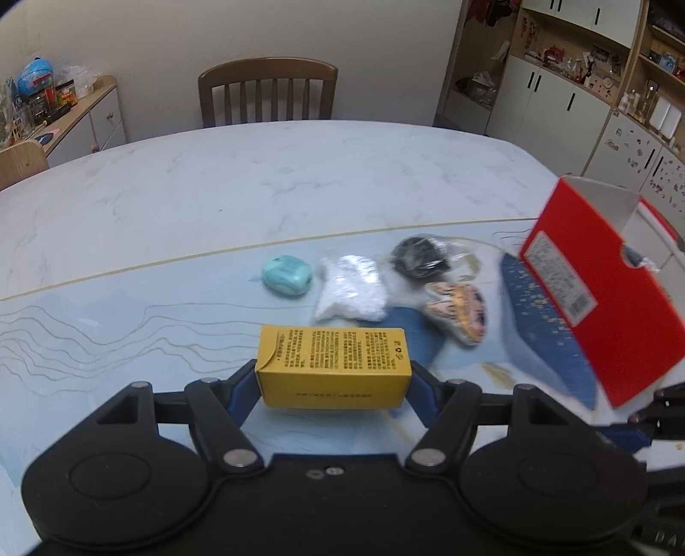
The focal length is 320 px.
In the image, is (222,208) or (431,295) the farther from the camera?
(222,208)

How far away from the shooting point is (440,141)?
1.644 ft

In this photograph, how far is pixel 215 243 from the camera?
10.86 inches

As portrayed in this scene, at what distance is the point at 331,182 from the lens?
0.36 meters

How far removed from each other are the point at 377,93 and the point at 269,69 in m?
0.48

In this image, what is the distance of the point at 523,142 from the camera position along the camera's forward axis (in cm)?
193.9

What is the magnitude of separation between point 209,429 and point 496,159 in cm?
60.8

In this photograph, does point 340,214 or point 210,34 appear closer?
point 340,214

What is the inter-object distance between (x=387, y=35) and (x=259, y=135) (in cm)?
91.9

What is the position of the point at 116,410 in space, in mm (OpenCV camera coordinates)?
(-63, 34, 71)

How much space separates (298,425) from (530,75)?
2.66m

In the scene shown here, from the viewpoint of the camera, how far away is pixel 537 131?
177.8 cm

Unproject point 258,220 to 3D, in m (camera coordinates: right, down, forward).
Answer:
(-0.077, -0.071, 0.304)

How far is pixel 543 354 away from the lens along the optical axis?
9.31 inches

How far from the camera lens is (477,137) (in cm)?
55.8

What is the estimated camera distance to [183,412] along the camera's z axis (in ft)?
0.28

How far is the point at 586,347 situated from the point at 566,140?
2.17 metres

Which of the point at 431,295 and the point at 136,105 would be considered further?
the point at 136,105

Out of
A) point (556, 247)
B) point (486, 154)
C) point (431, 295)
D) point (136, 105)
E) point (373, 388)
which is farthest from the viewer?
point (136, 105)

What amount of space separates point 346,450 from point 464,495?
14.3 cm

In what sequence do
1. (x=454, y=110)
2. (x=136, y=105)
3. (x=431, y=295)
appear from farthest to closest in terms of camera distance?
1. (x=454, y=110)
2. (x=136, y=105)
3. (x=431, y=295)

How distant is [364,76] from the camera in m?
1.02

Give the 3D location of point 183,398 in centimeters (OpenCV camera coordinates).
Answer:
(-4.9, 3.4, 8.9)
